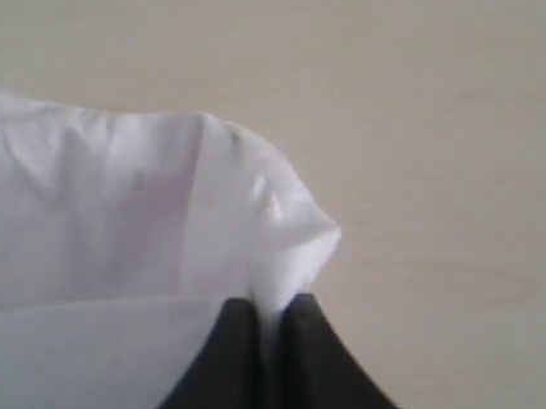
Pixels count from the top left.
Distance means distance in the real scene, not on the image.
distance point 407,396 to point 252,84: 10.4 centimeters.
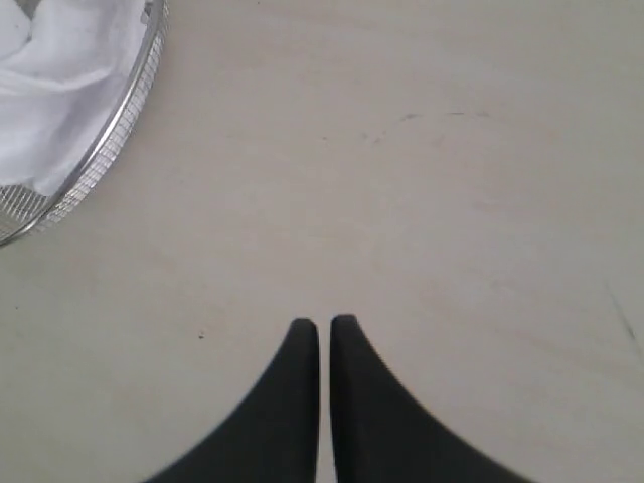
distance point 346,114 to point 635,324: 22.8 centimeters.
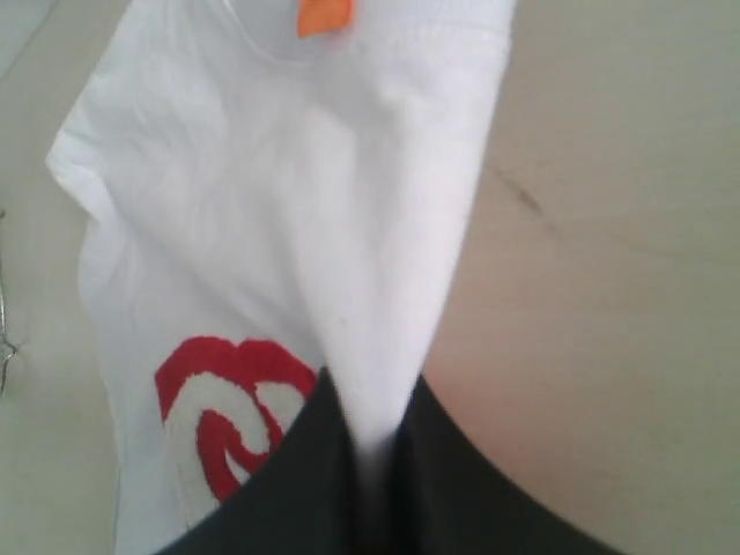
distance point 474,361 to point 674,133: 6.9 centimeters.
